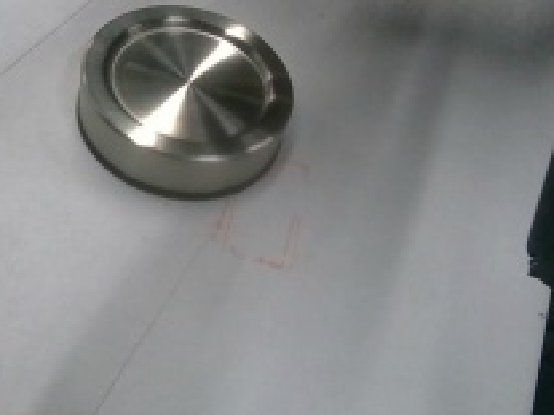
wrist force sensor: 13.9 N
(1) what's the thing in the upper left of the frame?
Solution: It's a round, shiny metal piece that looks like a steel lid.
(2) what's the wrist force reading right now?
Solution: 13.9 N
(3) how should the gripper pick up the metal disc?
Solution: Close the jaws on opposite sides of its rim with a firm grip, since the smooth metal could slip.
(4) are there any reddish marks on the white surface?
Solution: Yes, there are some faint reddish lines on it.
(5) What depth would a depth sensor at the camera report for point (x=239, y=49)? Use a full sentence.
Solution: The distance from the camera to point (x=239, y=49) is 8in.
